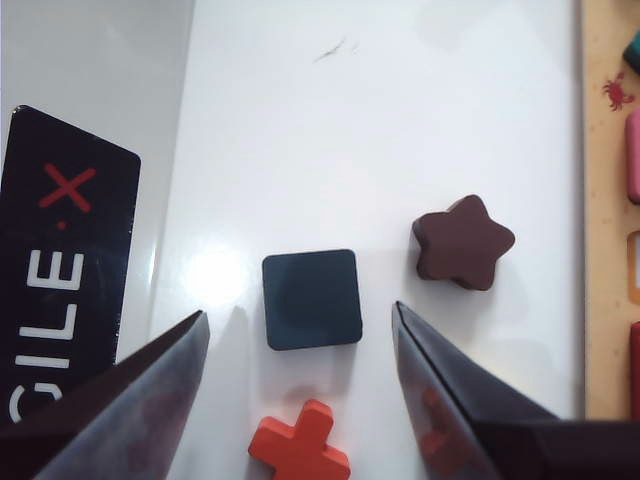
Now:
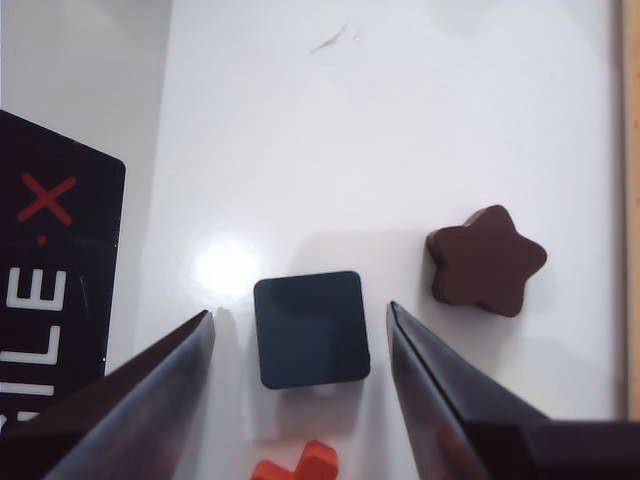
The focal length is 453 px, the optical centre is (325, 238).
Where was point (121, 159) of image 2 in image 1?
[136, 153]
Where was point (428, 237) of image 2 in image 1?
[414, 222]
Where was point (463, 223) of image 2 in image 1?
[445, 209]
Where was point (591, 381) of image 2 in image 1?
[552, 348]
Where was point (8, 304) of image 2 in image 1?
[28, 283]
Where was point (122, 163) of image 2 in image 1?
[137, 156]
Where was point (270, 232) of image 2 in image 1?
[276, 216]
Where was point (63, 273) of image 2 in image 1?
[81, 255]
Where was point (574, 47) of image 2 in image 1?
[540, 62]
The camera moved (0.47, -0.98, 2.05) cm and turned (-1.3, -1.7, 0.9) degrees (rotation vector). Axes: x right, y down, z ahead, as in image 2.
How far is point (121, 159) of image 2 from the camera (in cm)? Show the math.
Same point in image 1: (136, 153)
Lens distortion: small
Corrected for the turn = (136, 153) rotated by (1.3, 1.7, -0.9) degrees = (149, 146)
Shift in x = 149 - 121 = 28 px
Pixels from centre = 149 - 325 = -176 px
Depth = (focal length · move right - pixels from centre · move ahead) / shift = (453 · 0.47 - (-176) · 2.05) / 28 = (212.91 - (-360.8)) / 28 = 573.71 / 28 = 20.5 cm
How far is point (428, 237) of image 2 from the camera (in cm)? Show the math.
Same point in image 1: (414, 222)
Lens distortion: small
Corrected for the turn = (414, 222) rotated by (1.3, 1.7, -0.9) degrees = (428, 210)
Shift in y = 210 - 237 = -27 px
Pixels from centre = 210 - 238 = -28 px
Depth = (focal length · move down - pixels from centre · move ahead) / shift = (453 · (-0.98) - (-28) · 2.05) / (-27) = (-443.94 - (-57.4)) / (-27) = -386.54 / (-27) = 14.3 cm
